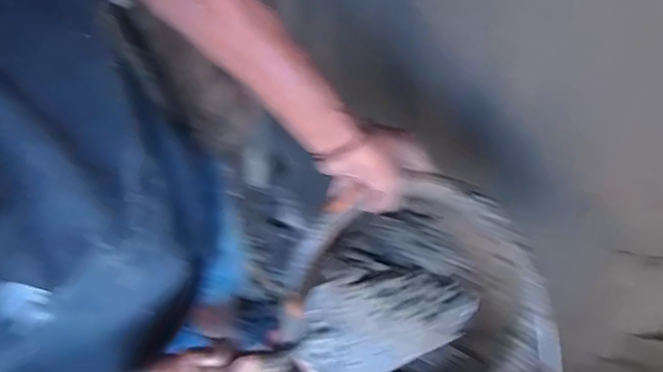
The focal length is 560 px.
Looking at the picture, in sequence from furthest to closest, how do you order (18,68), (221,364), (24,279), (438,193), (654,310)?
1. (654,310)
2. (438,193)
3. (221,364)
4. (24,279)
5. (18,68)

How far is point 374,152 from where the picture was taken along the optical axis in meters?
0.48

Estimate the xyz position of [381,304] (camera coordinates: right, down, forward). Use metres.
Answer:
(0.043, 0.102, 0.482)

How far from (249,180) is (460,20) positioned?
2.300 ft

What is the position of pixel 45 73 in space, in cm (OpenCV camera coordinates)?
(-13.9, -5.5, 27.1)

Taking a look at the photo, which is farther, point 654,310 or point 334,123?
point 654,310

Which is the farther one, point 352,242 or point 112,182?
point 352,242

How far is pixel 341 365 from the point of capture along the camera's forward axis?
0.50m

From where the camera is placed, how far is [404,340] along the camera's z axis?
1.608 feet

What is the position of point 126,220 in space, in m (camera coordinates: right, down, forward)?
(-0.140, 0.024, 0.381)

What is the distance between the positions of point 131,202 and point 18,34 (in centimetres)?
16.2

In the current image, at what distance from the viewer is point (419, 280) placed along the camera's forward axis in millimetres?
490

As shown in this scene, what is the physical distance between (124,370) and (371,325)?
0.23m

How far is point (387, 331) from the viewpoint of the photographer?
1.609 feet

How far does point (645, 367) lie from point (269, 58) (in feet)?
1.92

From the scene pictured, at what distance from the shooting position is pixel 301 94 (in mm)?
465

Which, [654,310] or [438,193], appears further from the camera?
[654,310]

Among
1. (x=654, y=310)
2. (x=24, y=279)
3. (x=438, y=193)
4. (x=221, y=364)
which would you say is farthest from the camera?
(x=654, y=310)

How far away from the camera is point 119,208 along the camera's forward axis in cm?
37.0

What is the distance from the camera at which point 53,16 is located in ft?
0.90

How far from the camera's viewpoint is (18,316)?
34.9 centimetres

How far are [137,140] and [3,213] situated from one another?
5.22 inches

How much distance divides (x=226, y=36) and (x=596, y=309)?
0.56 m
